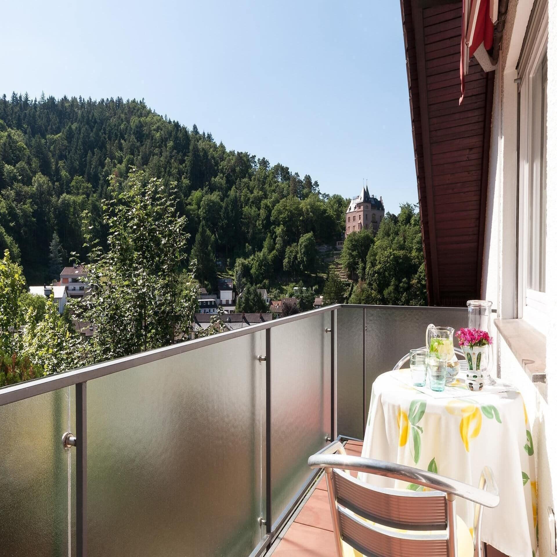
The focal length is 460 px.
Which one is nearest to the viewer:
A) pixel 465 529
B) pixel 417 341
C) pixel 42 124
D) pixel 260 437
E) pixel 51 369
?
pixel 465 529

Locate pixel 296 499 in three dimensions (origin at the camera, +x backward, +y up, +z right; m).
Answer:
(-2.57, -1.23, 0.10)

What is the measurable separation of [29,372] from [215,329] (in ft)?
21.1

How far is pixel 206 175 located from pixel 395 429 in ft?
172

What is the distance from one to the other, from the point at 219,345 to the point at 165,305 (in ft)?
48.3

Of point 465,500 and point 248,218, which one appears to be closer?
point 465,500

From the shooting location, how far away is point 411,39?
2.99m

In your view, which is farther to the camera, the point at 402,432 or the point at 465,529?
the point at 402,432

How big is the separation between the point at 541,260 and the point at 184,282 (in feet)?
51.5

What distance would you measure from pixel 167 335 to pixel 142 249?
324 centimetres

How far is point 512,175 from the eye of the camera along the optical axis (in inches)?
95.2

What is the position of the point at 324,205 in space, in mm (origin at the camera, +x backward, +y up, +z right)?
(-57188, 9007, 5677)

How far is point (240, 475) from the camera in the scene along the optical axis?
6.31 feet

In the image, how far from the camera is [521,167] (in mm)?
2326

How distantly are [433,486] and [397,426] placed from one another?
0.75 meters

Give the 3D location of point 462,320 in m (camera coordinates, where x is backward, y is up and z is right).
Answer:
(-3.41, -0.31, 1.35)

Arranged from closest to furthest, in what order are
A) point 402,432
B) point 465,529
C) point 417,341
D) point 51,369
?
point 465,529 → point 402,432 → point 417,341 → point 51,369

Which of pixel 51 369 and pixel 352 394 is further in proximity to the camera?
pixel 51 369

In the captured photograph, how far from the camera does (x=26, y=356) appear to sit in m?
19.4

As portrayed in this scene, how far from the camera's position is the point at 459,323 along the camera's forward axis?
11.2 ft

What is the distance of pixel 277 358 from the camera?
2.36 m

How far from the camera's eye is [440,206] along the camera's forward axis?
14.1ft

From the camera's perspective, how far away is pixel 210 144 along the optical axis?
5559 centimetres
